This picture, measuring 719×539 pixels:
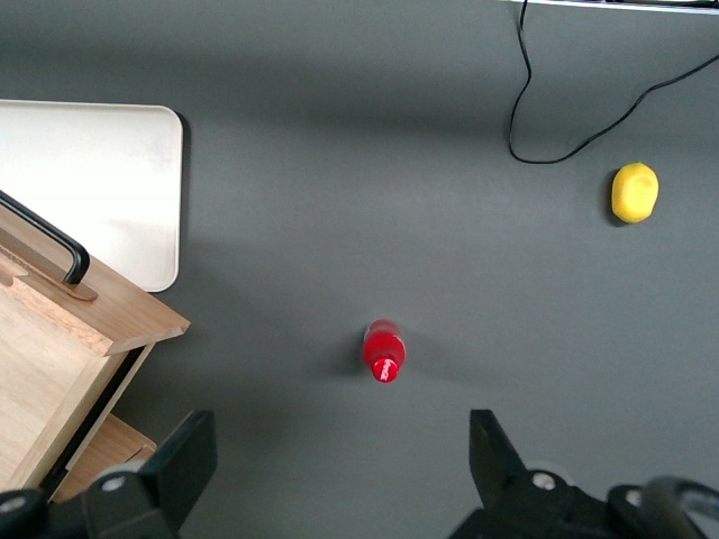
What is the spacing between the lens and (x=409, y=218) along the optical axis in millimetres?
628

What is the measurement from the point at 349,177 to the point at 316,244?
4.23 inches

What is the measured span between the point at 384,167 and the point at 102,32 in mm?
453

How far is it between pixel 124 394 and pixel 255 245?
30.0 centimetres

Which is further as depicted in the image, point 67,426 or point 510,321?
point 510,321

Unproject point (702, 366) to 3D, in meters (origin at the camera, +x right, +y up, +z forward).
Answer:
(0.499, -0.144, 0.634)

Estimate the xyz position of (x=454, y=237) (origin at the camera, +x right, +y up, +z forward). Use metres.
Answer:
(0.129, 0.047, 0.629)

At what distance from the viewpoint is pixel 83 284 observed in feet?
1.26

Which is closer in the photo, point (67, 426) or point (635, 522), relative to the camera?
point (635, 522)

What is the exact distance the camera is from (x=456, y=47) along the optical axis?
61.8 centimetres

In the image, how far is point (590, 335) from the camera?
0.63 meters

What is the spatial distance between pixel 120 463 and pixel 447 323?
1.581ft

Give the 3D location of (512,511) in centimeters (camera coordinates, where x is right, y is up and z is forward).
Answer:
(3.0, -4.8, 8.6)

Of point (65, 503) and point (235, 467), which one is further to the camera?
point (235, 467)

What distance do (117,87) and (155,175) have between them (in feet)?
0.46

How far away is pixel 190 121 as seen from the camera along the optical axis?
62.5 cm

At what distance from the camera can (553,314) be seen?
63.2 centimetres

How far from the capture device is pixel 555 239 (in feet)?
2.06

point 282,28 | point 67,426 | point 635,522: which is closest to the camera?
point 635,522

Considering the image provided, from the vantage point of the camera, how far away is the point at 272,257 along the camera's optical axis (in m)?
0.63

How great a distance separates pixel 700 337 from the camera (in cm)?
63.2

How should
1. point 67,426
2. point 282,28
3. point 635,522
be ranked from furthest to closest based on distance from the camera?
point 282,28, point 67,426, point 635,522

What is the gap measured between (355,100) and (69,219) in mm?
455
